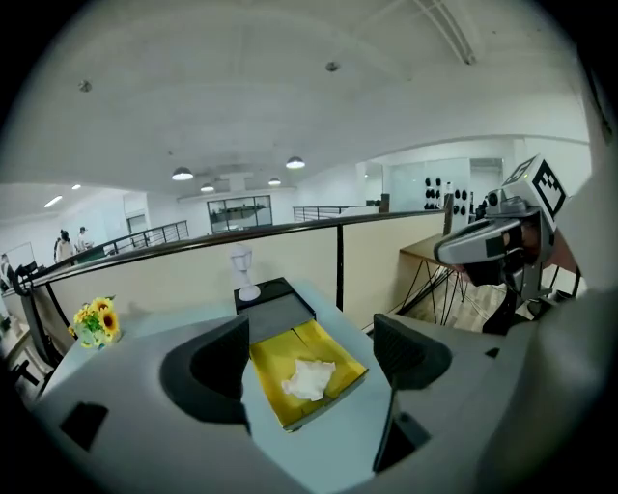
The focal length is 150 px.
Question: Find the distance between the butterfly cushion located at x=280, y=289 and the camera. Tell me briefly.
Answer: No butterfly cushion in view, so I can't say.

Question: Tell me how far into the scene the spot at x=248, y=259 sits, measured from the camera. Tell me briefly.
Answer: 43.5 centimeters, roughly.

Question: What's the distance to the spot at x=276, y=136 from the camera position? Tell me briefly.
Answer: Roughly 391.3 centimeters from the viewpoint.

